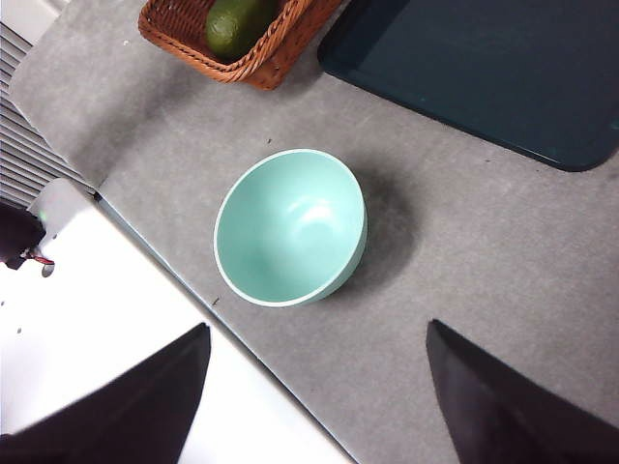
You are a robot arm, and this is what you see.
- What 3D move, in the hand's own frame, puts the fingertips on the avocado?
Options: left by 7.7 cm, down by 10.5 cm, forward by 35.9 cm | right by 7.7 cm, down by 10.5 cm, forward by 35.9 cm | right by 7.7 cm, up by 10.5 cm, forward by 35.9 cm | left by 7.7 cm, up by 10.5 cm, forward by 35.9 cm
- left by 7.7 cm, up by 10.5 cm, forward by 35.9 cm
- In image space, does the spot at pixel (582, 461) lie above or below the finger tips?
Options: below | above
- below
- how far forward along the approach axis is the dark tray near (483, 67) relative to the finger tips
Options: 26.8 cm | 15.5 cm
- 26.8 cm
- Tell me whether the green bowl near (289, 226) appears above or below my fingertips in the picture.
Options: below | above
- above
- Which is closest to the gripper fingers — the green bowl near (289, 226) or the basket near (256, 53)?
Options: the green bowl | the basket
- the green bowl
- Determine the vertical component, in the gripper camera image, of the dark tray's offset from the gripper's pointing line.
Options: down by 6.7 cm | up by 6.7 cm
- up by 6.7 cm
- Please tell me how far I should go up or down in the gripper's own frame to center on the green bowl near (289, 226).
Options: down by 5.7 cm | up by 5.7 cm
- down by 5.7 cm
